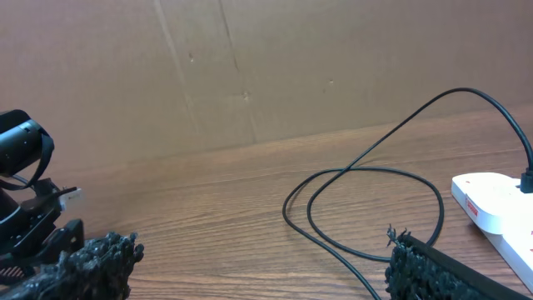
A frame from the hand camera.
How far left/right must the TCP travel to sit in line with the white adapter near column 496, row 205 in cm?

right by 23.8 cm

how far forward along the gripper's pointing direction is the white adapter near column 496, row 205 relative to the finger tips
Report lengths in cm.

~15.6 cm

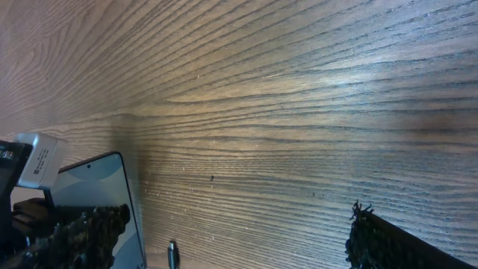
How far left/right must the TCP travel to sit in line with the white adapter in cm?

left by 15.5 cm

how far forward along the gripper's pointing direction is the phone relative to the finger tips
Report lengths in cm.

~11.5 cm

